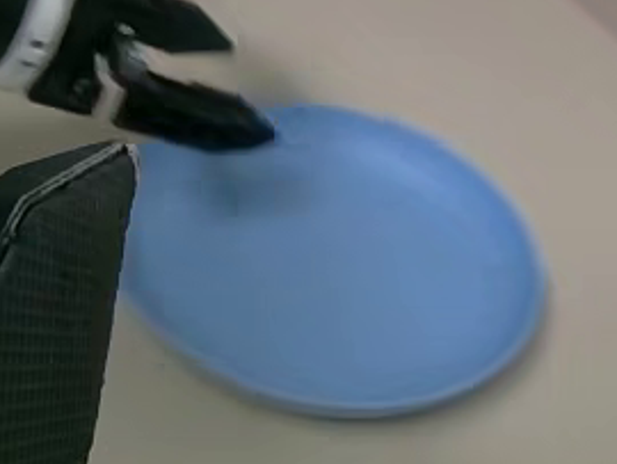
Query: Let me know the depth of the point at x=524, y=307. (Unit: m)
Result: 0.395
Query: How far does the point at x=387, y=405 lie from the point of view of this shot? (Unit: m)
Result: 0.347
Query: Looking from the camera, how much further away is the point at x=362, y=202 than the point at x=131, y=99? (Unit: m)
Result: 0.075
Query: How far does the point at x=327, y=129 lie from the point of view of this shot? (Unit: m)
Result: 0.461
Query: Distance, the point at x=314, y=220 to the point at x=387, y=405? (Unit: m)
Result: 0.114
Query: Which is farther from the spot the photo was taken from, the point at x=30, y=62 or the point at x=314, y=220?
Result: point at x=314, y=220
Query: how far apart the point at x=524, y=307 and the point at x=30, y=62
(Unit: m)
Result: 0.228
